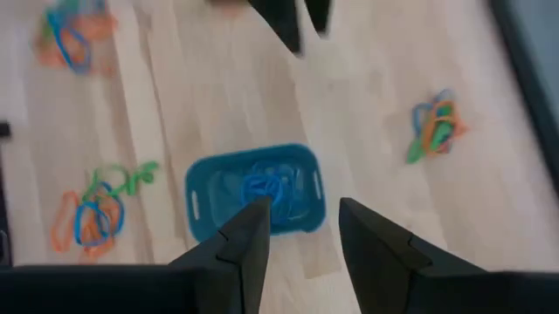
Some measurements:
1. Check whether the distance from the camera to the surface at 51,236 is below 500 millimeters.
Yes
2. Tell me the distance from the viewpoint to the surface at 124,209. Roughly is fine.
Maybe 378 millimeters.
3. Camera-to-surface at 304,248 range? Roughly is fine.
Roughly 369 millimeters from the viewpoint.
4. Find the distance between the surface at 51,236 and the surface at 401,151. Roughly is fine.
roughly 484 millimeters
